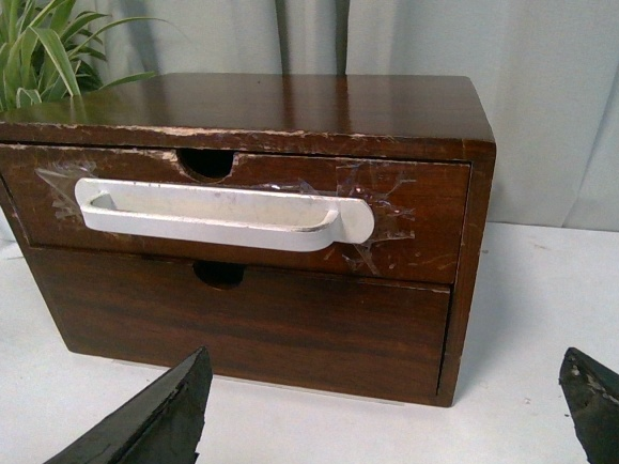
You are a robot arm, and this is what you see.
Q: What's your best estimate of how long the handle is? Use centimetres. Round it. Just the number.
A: 19
